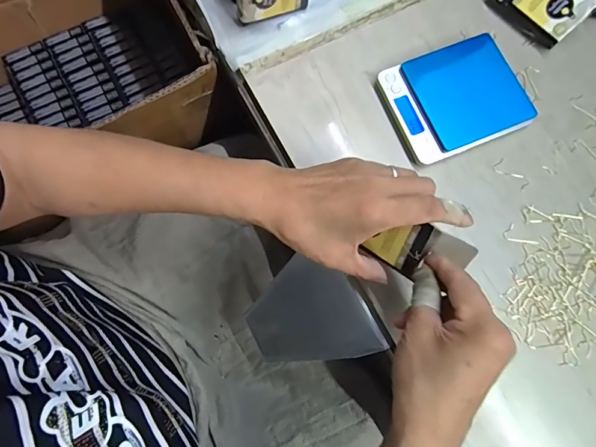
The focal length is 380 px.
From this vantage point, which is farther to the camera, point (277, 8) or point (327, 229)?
point (277, 8)

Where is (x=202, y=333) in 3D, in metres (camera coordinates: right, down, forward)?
(-0.128, 0.148, 0.515)

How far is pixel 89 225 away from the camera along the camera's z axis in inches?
17.98

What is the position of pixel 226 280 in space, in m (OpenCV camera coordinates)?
(-0.097, 0.077, 0.520)

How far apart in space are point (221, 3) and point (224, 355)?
0.427 metres

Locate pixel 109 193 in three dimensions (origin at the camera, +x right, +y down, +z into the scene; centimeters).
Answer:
(-13.9, -2.2, 28.4)

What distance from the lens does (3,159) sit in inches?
10.43

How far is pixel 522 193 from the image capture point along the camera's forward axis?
0.367 meters

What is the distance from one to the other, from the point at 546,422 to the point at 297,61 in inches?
15.77

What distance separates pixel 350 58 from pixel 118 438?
38.8cm

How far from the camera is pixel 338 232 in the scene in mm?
269

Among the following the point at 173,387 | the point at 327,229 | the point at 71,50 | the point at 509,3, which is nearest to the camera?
the point at 327,229

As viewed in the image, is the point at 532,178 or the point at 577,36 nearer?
the point at 532,178

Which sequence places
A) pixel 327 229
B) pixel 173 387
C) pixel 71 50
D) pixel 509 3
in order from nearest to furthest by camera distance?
pixel 327 229, pixel 173 387, pixel 509 3, pixel 71 50

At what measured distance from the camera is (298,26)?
0.400 metres

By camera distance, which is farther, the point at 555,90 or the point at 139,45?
the point at 139,45

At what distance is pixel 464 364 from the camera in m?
0.220

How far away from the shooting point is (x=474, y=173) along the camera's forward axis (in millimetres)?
368

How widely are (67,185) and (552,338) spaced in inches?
16.35

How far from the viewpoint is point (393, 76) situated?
1.243 feet

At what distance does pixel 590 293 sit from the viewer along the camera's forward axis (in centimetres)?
34.8

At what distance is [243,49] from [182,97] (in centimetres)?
8.5

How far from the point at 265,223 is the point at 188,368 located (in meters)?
0.253
